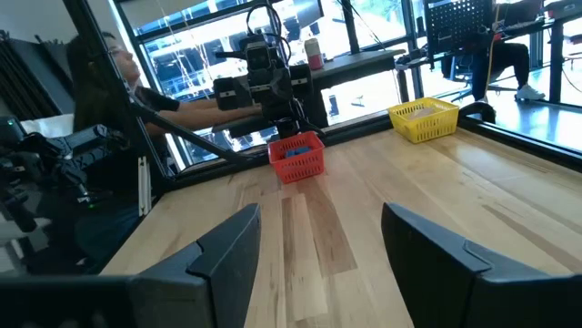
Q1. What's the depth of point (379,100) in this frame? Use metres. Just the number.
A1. 3.396

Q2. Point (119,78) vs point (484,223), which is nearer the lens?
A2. point (484,223)

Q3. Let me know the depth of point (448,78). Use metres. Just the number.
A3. 2.879

